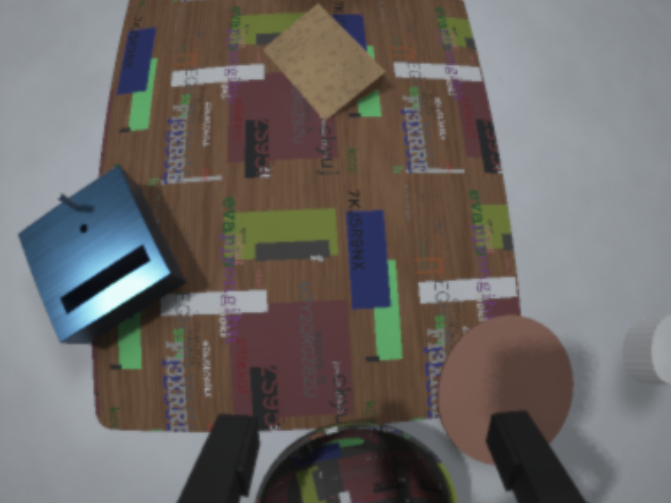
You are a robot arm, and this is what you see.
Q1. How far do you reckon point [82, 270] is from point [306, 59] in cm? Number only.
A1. 19

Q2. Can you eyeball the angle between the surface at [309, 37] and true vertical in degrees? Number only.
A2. 68

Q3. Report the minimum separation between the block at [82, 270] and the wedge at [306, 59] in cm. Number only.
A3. 12

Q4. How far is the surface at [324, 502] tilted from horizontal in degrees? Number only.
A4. 0

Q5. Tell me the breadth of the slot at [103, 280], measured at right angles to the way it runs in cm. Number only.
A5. 1

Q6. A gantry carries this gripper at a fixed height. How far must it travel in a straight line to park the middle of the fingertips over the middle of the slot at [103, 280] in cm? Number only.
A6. 14

